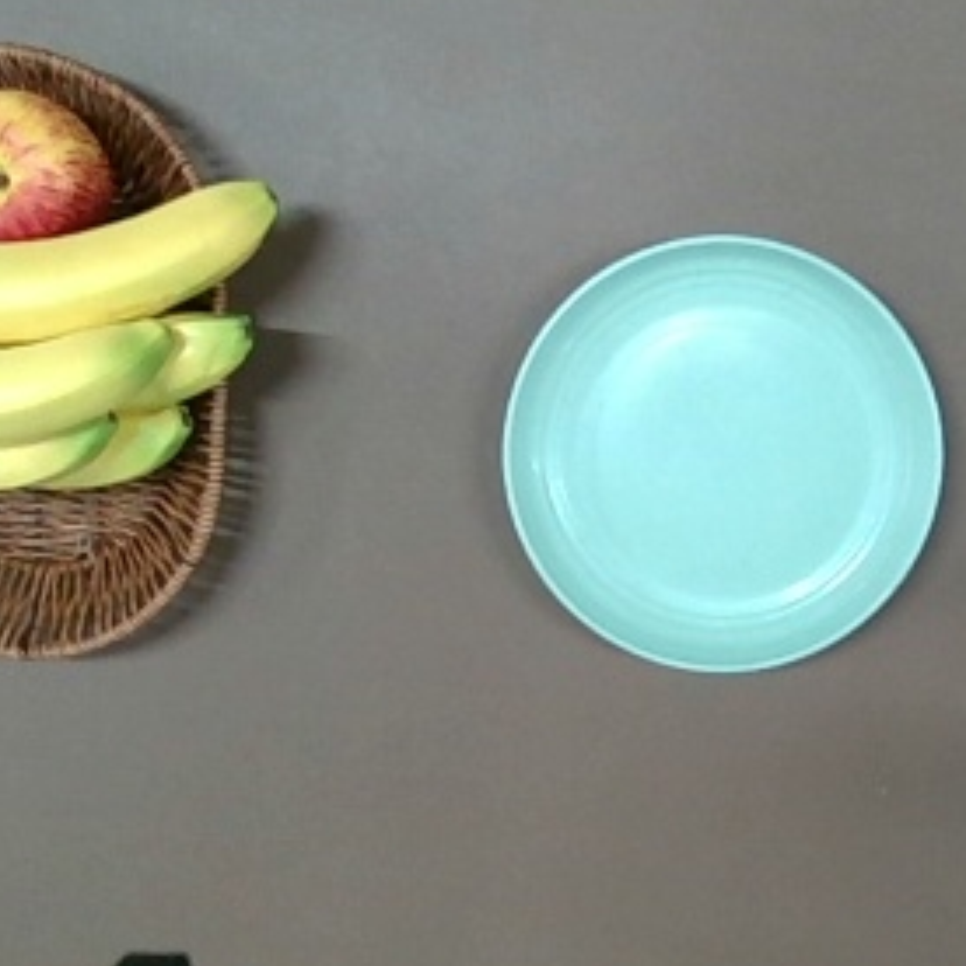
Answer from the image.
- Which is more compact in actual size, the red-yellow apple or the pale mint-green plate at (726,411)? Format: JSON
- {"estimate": "red-yellow apple"}
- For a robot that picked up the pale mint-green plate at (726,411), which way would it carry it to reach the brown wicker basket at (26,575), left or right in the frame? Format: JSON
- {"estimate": "left"}
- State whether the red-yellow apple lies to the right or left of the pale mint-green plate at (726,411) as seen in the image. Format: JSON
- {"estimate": "left"}
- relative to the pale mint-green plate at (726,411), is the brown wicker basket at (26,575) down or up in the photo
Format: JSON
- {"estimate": "down"}
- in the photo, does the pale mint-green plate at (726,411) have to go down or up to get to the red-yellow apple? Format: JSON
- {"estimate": "up"}
